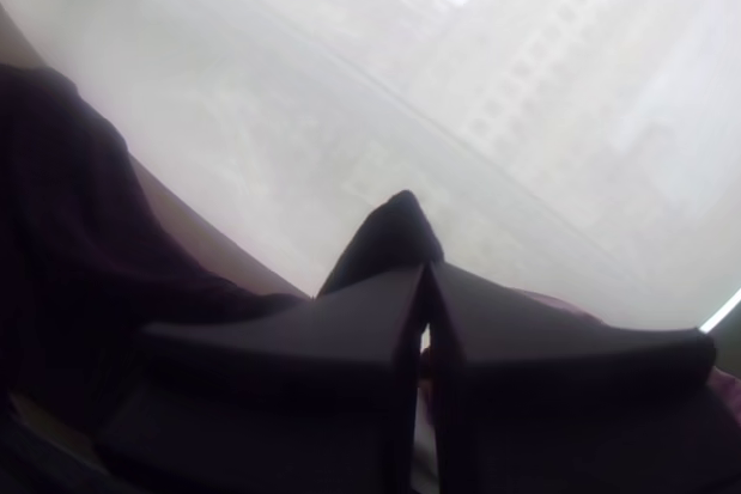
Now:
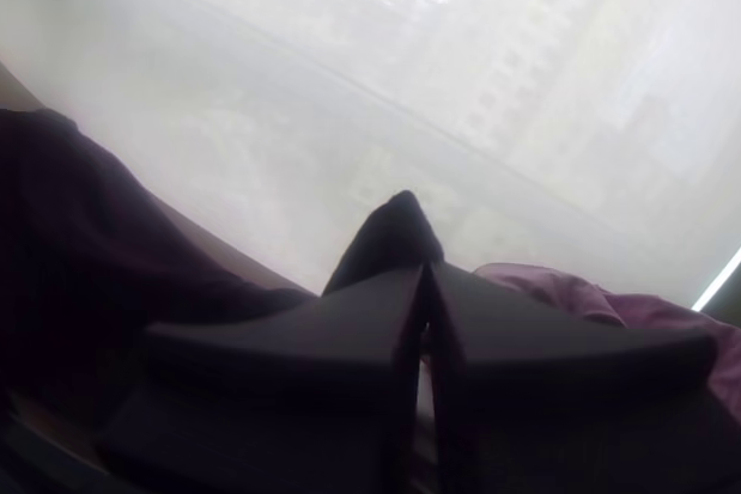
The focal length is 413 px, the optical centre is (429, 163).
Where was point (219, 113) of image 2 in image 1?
[224, 91]
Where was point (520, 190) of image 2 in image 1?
[516, 201]
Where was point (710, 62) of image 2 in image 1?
[718, 95]
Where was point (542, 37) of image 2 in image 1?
[556, 52]
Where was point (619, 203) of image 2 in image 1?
[613, 225]
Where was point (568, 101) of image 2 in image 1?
[574, 117]
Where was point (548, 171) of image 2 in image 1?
[547, 185]
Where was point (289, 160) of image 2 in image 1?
[288, 146]
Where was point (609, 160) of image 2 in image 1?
[608, 181]
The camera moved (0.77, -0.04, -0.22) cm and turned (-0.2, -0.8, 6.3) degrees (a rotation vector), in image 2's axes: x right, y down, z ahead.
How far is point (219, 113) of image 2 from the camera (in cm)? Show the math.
Match in image 1: (224, 91)
Lens distortion: too large to triangulate
Estimated depth ≈ 57.4 cm
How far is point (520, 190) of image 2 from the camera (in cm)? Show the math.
Match in image 1: (516, 201)
Lens distortion: small
Corrected for the turn = (516, 201) rotated by (0.2, 0.8, -6.3) degrees = (526, 190)
Shift in x = 526 − 520 = 6 px, too small to triangulate
Estimated depth ≈ 58.5 cm
